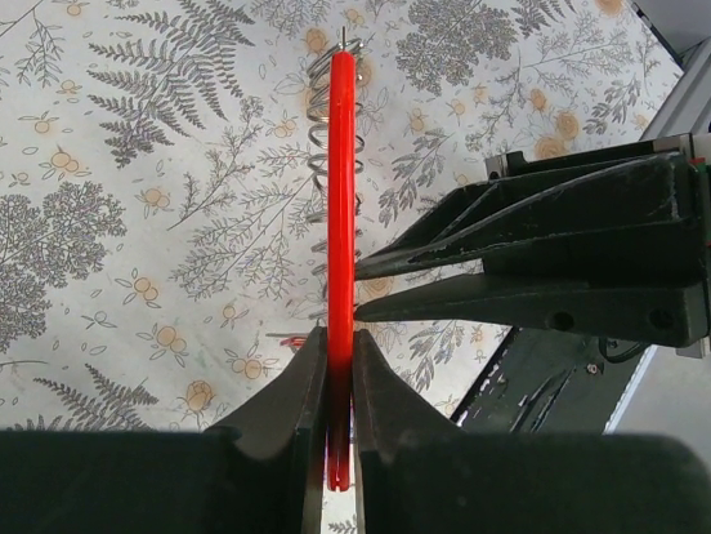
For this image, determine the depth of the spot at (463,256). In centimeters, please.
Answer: 19.1 cm, roughly.
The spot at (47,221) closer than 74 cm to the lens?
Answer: Yes
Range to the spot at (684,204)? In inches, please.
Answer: It's 6.3 in away.
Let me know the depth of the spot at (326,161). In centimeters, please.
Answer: 38.7 cm from the camera.
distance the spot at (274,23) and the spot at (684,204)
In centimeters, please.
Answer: Roughly 33.4 cm.
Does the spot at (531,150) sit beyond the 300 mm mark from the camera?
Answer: Yes
